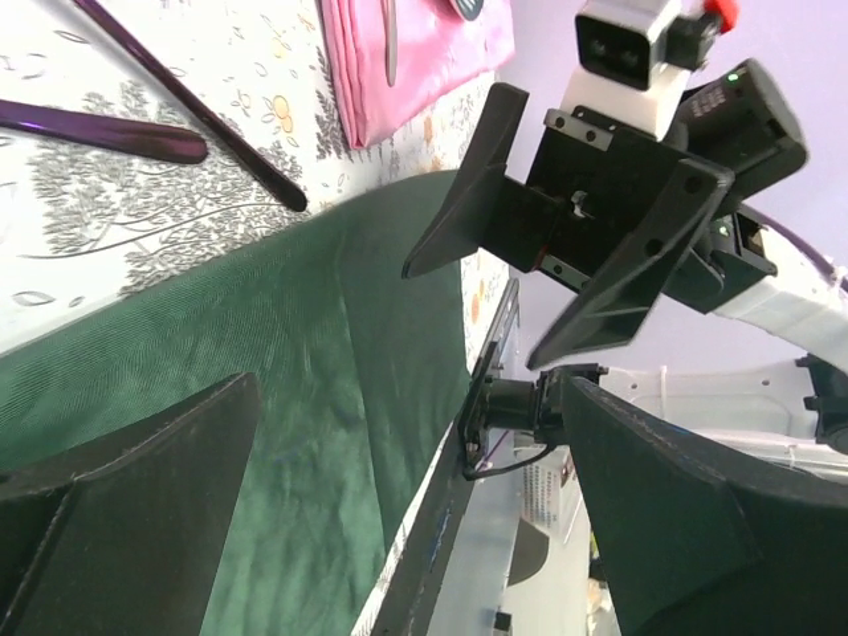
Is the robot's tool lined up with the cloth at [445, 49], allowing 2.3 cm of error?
no
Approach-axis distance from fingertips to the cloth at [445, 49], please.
That'd be 34.1 cm.
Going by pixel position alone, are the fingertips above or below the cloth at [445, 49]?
The fingertips appear below the cloth at [445, 49] in the frame.
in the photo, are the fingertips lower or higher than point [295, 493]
The fingertips are higher in the photo.
